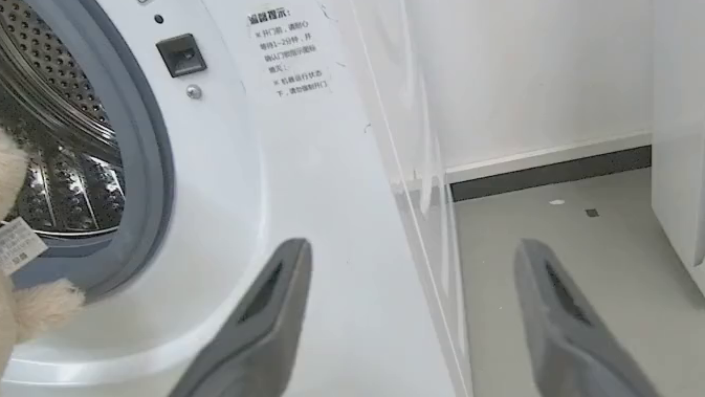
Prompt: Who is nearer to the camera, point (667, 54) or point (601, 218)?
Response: point (667, 54)

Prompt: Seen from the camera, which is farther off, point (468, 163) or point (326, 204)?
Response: point (468, 163)

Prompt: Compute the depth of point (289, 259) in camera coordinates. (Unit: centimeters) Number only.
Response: 10.2

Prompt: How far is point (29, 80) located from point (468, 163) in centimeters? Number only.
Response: 66.3

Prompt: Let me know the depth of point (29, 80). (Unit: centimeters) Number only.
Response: 72.5

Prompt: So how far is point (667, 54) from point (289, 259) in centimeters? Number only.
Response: 60.2

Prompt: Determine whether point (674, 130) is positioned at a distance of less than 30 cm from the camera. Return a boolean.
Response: false

